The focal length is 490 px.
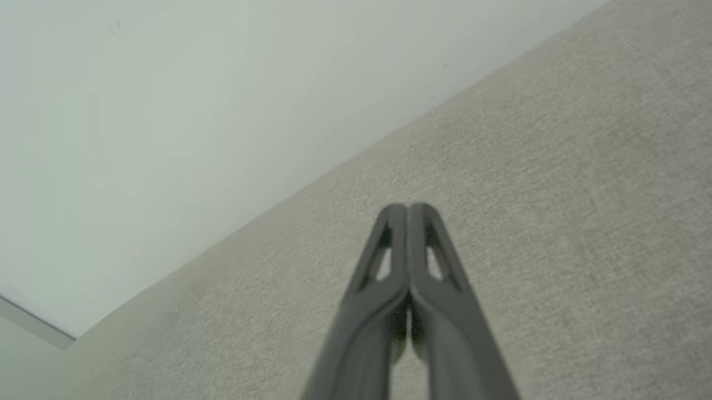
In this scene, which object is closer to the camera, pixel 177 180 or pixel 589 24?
pixel 589 24

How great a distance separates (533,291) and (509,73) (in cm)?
25.0

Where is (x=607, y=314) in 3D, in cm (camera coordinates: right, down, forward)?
(10.1, 4.6, 18.7)

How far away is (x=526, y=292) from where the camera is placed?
22.0 cm

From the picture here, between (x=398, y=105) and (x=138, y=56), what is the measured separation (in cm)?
34.5

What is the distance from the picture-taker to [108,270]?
0.922 metres

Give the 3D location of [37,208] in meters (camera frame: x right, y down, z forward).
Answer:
(-0.527, 0.014, 0.849)

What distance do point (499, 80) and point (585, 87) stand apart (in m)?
0.114

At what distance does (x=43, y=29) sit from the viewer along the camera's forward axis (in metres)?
0.652

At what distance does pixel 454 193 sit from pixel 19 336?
104.2cm

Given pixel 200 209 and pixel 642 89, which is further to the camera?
pixel 200 209

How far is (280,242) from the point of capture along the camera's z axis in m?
0.444

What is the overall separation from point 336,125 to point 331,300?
0.391 m

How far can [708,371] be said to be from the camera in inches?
5.95

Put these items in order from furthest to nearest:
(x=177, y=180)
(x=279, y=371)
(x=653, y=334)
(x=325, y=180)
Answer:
(x=177, y=180), (x=325, y=180), (x=279, y=371), (x=653, y=334)

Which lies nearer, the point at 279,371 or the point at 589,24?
the point at 279,371

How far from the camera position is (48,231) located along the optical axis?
879mm

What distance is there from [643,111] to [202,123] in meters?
0.587

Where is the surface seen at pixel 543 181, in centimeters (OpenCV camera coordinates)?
(10.5, -1.0, 26.3)

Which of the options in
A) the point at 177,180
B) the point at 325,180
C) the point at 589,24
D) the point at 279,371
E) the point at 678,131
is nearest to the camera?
the point at 678,131

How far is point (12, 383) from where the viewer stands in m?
0.965

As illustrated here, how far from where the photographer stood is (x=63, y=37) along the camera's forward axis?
65.4 cm

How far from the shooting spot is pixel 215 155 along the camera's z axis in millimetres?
733
